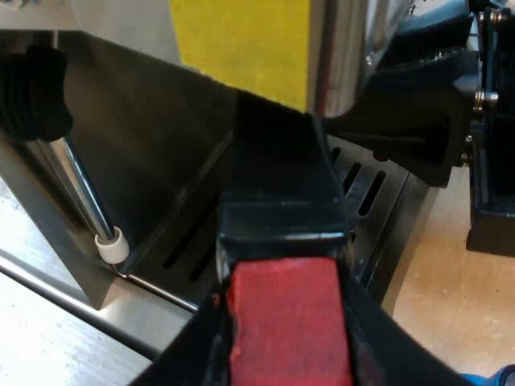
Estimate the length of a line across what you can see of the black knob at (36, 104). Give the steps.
Physical size ≈ 2.8 cm
Edge pixels: (36, 45), (36, 139)
Size in the image = 139 − 45 = 94 px
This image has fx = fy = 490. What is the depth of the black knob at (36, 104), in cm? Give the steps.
Depth = focal length × physical size ÷ size in the image = 490 × 2.8 ÷ 94 = 14.6 cm
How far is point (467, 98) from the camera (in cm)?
19.0
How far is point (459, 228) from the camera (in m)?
0.338
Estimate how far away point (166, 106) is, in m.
0.234
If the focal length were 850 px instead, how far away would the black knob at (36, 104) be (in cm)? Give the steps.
Depth = focal length × physical size ÷ size in the image = 850 × 2.8 ÷ 94 = 25.3 cm
